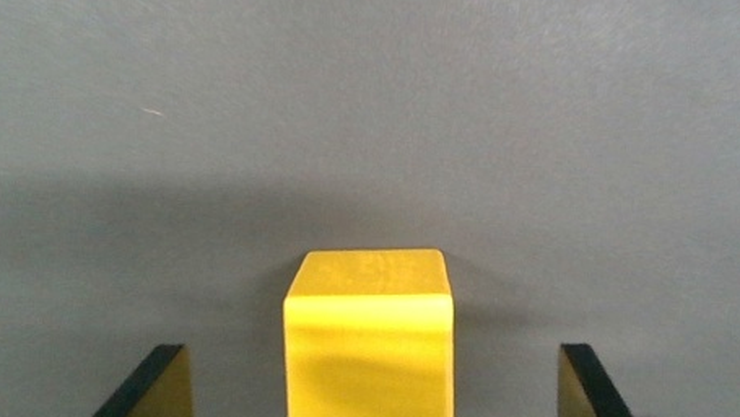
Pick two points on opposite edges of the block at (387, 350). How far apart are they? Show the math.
Actual size ~ 4.7 cm
Opposite edges: (284, 354), (452, 349)
Apparent size = sqrt((452 - 284)**2 + (354 - 349)**2) = 168 px
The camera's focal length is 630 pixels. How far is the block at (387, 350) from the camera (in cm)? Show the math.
Depth = focal length * actual size / apparent size = 630 * 4.7 / 168 = 17.6 cm
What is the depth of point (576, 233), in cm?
23.6
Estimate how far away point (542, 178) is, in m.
0.233
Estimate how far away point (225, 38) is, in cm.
22.5
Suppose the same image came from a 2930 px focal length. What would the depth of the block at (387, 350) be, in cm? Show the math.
Depth = focal length * actual size / apparent size = 2930 * 4.7 / 168 = 82.0 cm
